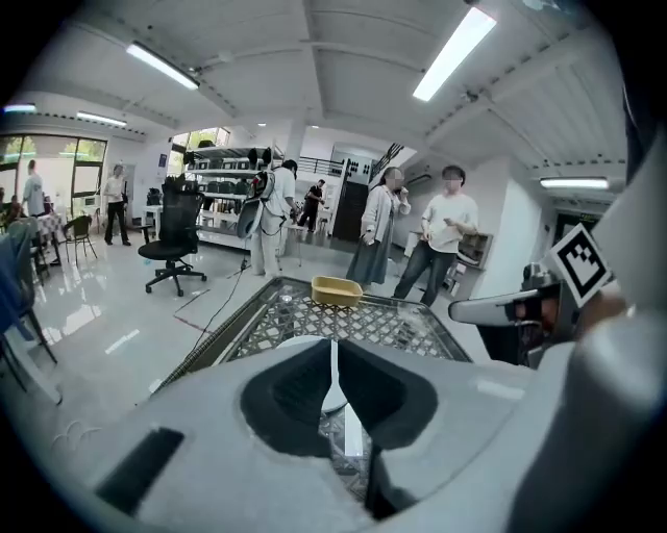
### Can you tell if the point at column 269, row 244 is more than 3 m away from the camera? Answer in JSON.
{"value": false}

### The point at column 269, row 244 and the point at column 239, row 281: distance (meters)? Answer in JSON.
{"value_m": 0.59}

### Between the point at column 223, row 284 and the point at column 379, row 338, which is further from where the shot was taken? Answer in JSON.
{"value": "point at column 223, row 284"}

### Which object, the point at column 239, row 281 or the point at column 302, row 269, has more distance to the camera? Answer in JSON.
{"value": "point at column 302, row 269"}

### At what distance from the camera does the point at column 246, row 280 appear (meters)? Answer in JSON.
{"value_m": 1.77}

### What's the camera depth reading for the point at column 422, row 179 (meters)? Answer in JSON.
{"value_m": 3.96}

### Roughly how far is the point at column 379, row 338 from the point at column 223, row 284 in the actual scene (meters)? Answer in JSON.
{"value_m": 1.82}

